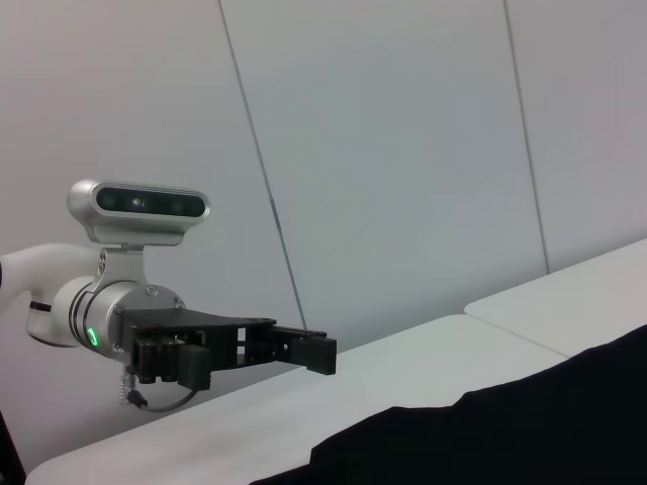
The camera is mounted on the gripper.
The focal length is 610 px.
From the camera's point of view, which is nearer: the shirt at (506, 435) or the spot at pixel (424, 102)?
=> the shirt at (506, 435)
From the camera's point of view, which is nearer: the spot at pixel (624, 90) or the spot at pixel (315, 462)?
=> the spot at pixel (315, 462)
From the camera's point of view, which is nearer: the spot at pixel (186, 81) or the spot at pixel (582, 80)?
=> the spot at pixel (186, 81)
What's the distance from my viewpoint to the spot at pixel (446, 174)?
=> 92.6 centimetres
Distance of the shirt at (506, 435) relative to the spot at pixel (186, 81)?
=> 58.0 centimetres
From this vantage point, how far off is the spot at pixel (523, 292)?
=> 91.2 centimetres
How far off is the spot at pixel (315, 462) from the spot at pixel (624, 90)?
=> 75.5 centimetres
